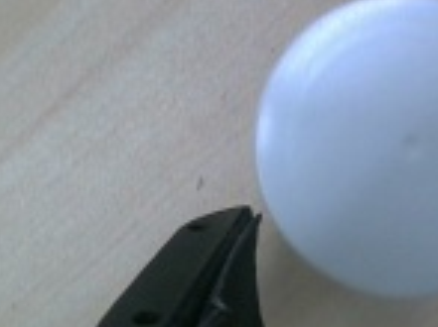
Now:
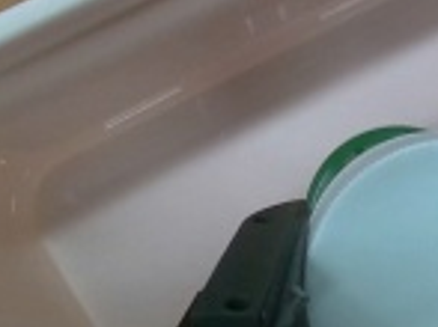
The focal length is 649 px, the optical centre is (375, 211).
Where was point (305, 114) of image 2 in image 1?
out of view
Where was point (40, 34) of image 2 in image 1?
moved
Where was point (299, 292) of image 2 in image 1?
on the gripper
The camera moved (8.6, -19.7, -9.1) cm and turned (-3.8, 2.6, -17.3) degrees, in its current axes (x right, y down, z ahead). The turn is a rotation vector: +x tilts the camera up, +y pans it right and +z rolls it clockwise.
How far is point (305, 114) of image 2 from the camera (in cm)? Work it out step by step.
In image 1: out of view, so can't triangulate
Depth ≈ 20.2 cm
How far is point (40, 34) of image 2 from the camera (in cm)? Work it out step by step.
In image 1: it moved, so can't triangulate
Depth ≈ 7.7 cm
